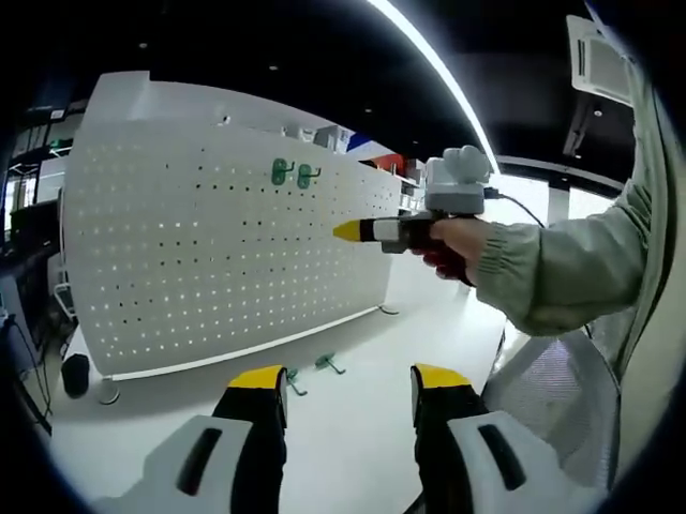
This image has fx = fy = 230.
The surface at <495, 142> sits 327.7 centimetres from the camera.
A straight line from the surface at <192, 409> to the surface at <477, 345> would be 58.0 centimetres long.
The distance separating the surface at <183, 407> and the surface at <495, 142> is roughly 505.1 centimetres.
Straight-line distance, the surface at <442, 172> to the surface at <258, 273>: 30.2 centimetres.
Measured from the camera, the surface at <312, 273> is 43.5 centimetres away.
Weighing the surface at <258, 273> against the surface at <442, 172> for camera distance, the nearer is the surface at <442, 172>.
